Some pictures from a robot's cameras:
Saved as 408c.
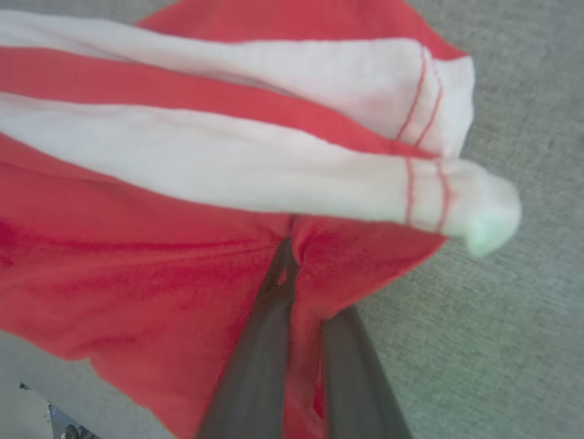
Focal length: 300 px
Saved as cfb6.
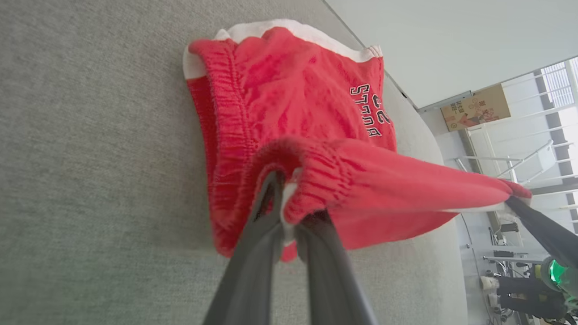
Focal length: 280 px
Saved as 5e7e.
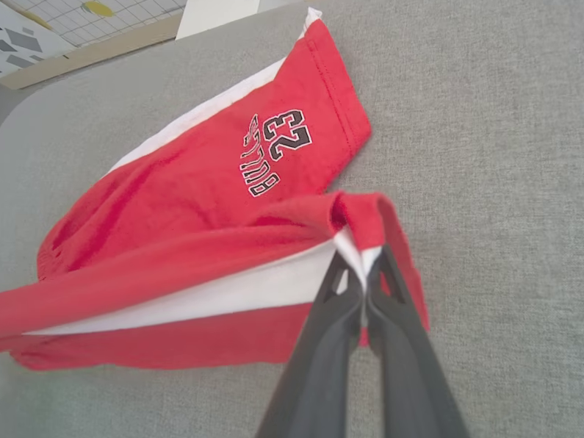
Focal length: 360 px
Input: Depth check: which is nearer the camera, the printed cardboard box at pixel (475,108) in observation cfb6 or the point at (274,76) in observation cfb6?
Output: Out of the printed cardboard box at pixel (475,108) in observation cfb6 and the point at (274,76) in observation cfb6, closest to the camera is the point at (274,76) in observation cfb6.
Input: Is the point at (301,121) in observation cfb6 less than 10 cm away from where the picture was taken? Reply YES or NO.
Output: NO
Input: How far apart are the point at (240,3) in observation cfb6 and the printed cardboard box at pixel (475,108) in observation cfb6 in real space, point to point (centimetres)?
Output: The actual distance between the point at (240,3) in observation cfb6 and the printed cardboard box at pixel (475,108) in observation cfb6 is close to 304.0 cm.
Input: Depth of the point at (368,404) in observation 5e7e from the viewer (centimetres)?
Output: The scene depth at the point at (368,404) in observation 5e7e is 19.2 cm.
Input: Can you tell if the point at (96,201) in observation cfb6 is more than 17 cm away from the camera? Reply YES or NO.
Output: NO
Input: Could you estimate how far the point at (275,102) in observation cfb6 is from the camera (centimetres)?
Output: The range from the camera to the point at (275,102) in observation cfb6 is 18.1 cm.
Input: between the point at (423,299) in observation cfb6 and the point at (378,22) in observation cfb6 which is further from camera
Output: Of the pair the point at (423,299) in observation cfb6 and the point at (378,22) in observation cfb6, the one farther out is the point at (378,22) in observation cfb6.
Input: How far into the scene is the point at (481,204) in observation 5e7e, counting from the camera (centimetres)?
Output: The point at (481,204) in observation 5e7e is at a depth of 18.7 cm.
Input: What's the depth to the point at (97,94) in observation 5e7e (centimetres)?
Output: In camera coordinates, the point at (97,94) in observation 5e7e has a depth of 46.1 cm.
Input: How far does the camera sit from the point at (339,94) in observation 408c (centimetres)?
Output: The camera sees the point at (339,94) in observation 408c at a depth of 7.9 cm.
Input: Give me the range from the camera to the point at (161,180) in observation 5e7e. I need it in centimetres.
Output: The photo places the point at (161,180) in observation 5e7e at a depth of 30.6 cm.
